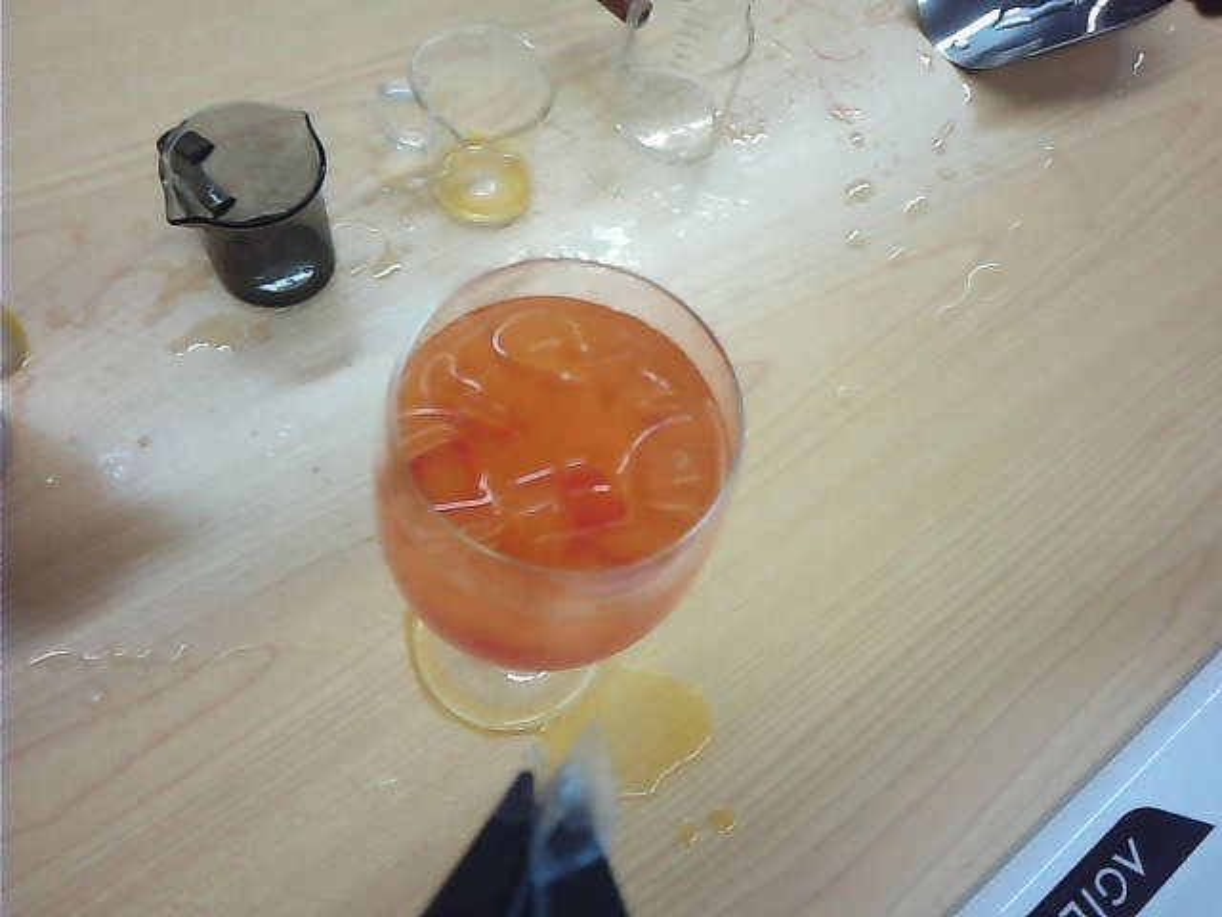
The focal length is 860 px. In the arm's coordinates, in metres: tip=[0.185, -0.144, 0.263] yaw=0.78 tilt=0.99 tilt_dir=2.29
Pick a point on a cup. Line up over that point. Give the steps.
Cup: at (472, 100)
Spot straight below the gripper: (522, 879)
Error right in the picture ≈ -0.054 m
Error up in the picture ≈ 0.350 m
Picture right, in the arm's axes = (cos(yaw), sin(yaw)) = (cos(0.78), sin(0.78)) = (0.711, 0.703)
Picture up, in the arm's axes = (-sin(yaw), cos(yaw)) = (-0.703, 0.711)
Move = error right * picture right + error up * picture up = -0.054 * (0.711, 0.703) + 0.350 * (-0.703, 0.711) = (-0.284, 0.211) m
Goal = tip + move = (0.185, -0.144) + (-0.284, 0.211) = (-0.099, 0.067) m
Distance to move = sqrt((-0.284)^2 + 0.211^2) = 0.354 m
Already lined up (within 0.02 m)? 0.354 >= 0.02, so no
